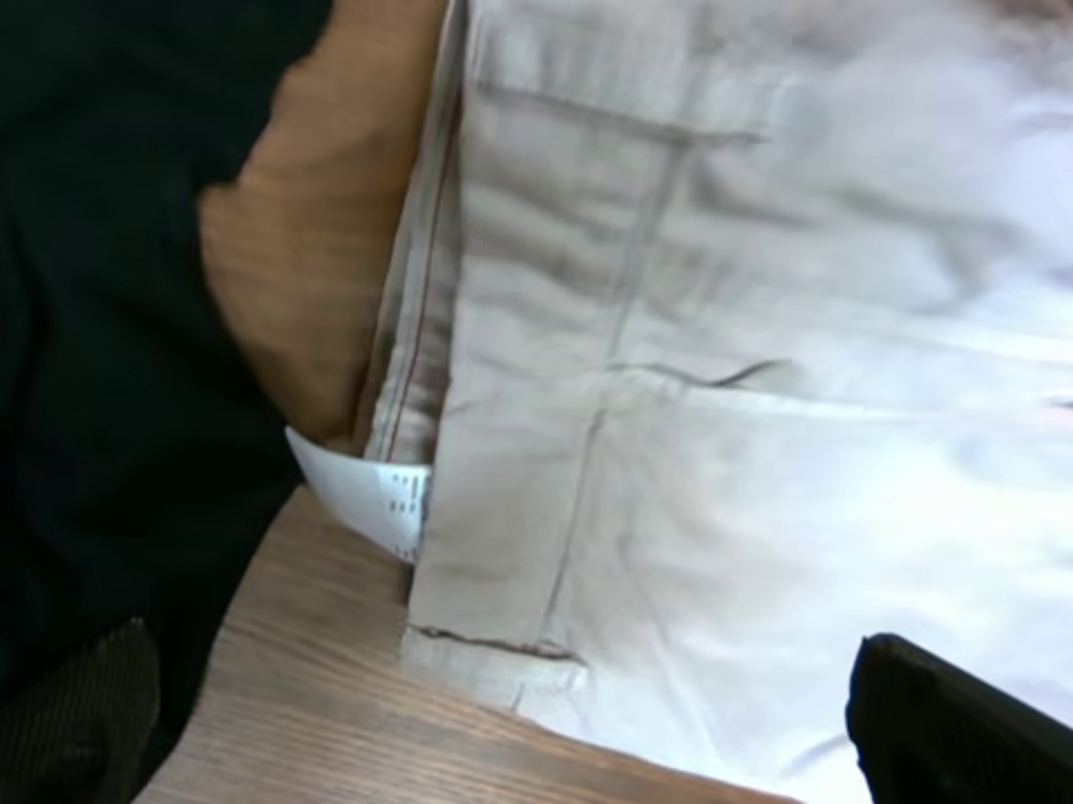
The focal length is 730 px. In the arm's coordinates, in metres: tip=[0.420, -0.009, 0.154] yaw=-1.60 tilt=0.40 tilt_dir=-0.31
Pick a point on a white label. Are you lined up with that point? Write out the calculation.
White label: at (376, 496)
Spot straight below the gripper: (453, 467)
Offset right in the picture ≈ -0.026 m
Offset up in the picture ≈ -0.009 m
Picture right, in the arm's axes = (cos(yaw), sin(yaw)) = (cos(-1.60), sin(-1.60)) = (-0.029, -1.000)
Picture up, in the arm's axes = (-sin(yaw), cos(yaw)) = (1.000, -0.029)
Move = offset right × picture right + offset up × picture up = -0.026 × (-0.029, -1.000) + (-0.009) × (1.000, -0.029) = (-0.008, 0.026) m
Goal = tip + move = (0.420, -0.009) + (-0.008, 0.026) = (0.412, 0.017) m
Length of the move = √((-0.008)² + 0.026²) = 0.027 m
Lined up (within 0.02 m)? 0.027 ≥ 0.02, so no
